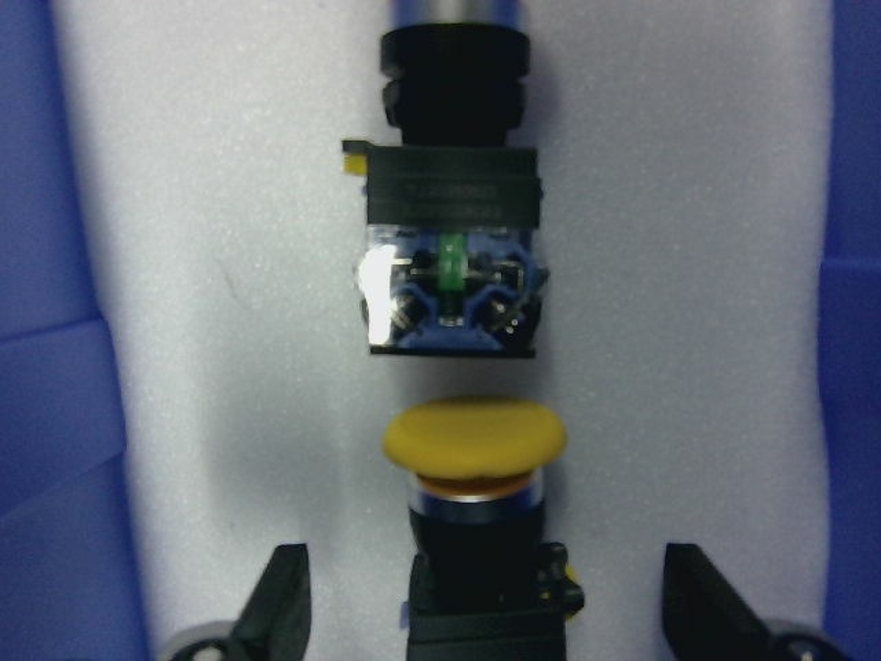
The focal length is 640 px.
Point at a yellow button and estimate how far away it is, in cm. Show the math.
Position in the image: (460, 437)
Edges: (384, 437), (565, 437)
Span in the image = 565 - 384 = 181 px
Actual span ≈ 3.9 cm
Distance = focal length · actual span / span in the image = 640 · 3.9 / 181 = 13.8 cm
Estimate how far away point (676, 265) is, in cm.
14.9
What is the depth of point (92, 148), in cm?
14.7
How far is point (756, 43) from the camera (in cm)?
14.1
